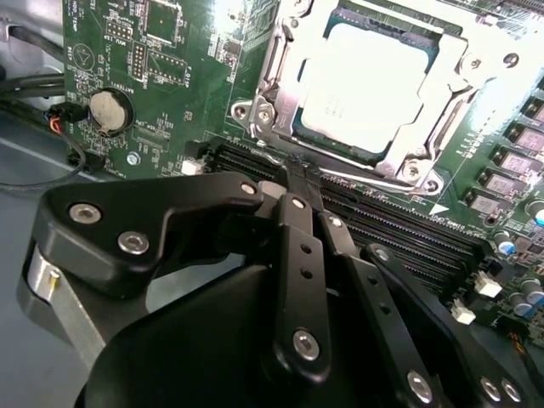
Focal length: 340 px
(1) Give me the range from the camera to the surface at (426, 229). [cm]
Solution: 15.9 cm.
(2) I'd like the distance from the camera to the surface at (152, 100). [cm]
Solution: 16.8 cm.
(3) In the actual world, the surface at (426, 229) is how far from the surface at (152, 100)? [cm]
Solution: 14.7 cm.
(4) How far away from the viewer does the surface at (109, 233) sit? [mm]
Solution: 70 mm.
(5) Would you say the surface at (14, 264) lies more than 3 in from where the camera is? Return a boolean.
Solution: True
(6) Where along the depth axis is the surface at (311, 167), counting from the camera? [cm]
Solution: 15.7 cm.
